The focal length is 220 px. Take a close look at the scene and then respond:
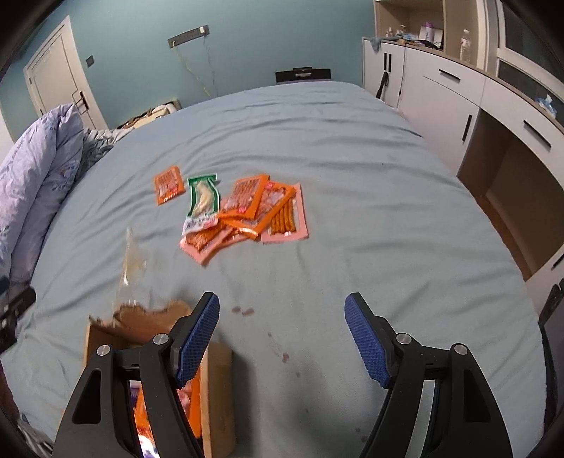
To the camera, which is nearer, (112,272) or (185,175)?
(112,272)

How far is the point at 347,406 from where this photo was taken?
0.513ft

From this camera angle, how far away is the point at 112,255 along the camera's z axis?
0.308m

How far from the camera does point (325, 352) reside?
195mm

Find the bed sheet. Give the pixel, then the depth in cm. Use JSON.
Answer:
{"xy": [353, 176], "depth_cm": 34.0}

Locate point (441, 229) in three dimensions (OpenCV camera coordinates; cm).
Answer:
(23.4, -1.3, 25.7)

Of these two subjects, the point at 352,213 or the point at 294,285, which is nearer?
the point at 294,285

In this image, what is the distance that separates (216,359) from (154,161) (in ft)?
1.726

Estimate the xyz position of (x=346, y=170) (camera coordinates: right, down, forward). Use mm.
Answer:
(111, -116, 352)

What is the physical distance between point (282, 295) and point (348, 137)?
1.186ft

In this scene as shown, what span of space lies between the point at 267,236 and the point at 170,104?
66.84 inches

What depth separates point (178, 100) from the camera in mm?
1399

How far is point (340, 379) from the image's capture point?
176mm

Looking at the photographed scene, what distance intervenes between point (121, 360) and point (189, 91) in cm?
192.3

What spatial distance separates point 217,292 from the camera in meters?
0.249

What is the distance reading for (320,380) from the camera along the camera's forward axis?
178mm

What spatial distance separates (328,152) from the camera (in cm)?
39.1

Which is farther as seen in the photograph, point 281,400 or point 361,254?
point 361,254
